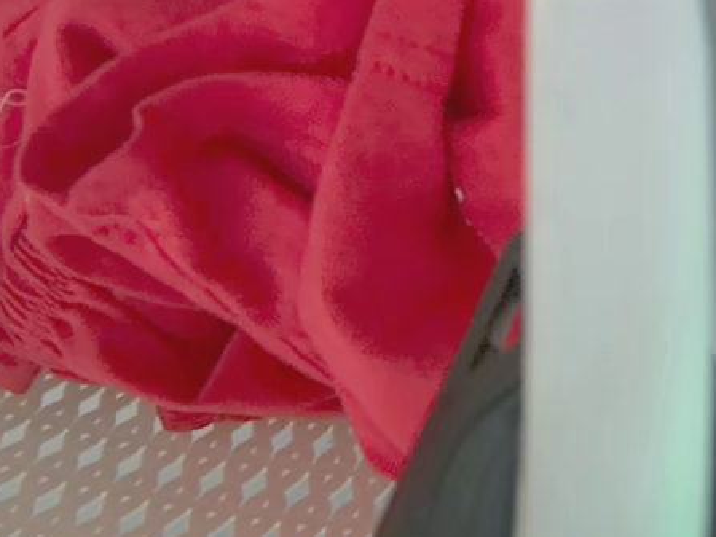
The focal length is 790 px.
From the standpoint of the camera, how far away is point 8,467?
9.59 inches

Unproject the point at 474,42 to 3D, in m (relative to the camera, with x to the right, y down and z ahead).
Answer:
(0.020, -0.040, 0.136)

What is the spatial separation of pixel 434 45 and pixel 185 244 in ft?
0.176

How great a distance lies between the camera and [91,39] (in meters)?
0.152

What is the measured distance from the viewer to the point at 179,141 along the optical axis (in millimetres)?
146

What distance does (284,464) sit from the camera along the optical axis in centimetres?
22.7

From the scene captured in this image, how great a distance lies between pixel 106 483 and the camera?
0.235 metres

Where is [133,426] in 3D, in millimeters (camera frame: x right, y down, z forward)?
(-61, 44, 249)

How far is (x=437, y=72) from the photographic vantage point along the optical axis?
5.23 inches

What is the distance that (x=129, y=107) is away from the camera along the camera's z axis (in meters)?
0.150

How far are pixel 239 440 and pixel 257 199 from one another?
0.362ft

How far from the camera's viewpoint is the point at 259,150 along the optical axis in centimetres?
14.6

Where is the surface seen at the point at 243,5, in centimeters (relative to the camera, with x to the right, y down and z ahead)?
(-1.9, -4.6, 14.2)

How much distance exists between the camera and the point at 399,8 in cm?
13.5
